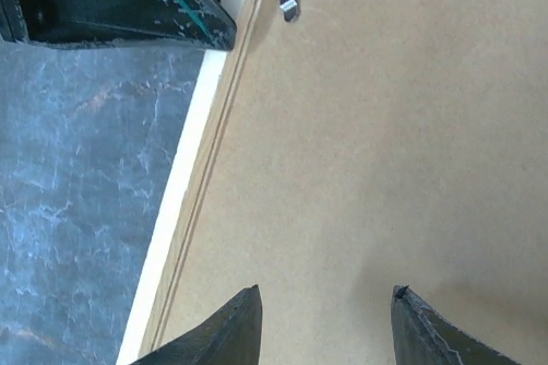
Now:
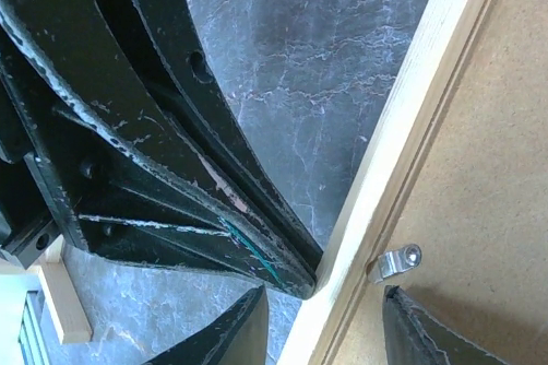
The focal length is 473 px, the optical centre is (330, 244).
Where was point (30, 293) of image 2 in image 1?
out of view
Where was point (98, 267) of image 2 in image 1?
out of view
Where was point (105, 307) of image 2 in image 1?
out of view
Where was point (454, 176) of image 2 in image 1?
[371, 150]
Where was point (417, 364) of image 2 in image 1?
on the gripper
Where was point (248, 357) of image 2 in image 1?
on the gripper
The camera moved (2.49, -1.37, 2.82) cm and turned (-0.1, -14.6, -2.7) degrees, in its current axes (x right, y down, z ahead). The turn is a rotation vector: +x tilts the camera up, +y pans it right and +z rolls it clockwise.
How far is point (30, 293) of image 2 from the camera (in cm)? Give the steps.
Same point in image 1: out of view, so can't triangulate
Estimated depth ≈ 62.9 cm
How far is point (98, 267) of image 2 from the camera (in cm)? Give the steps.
Same point in image 1: out of view, so can't triangulate
Estimated depth ≈ 41.4 cm
